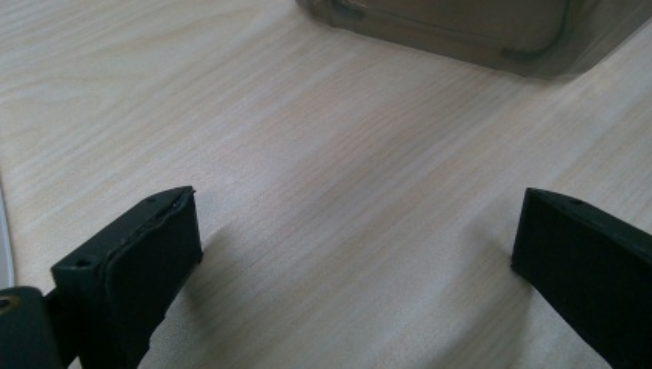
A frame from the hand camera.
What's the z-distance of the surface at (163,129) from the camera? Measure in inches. 4.7 in.
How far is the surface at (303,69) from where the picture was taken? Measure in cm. 13.2 cm.
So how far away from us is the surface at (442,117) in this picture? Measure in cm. 12.2 cm.
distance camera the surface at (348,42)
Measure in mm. 138 mm.
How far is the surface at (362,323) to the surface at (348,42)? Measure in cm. 10.8 cm.
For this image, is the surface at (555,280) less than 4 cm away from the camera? No.
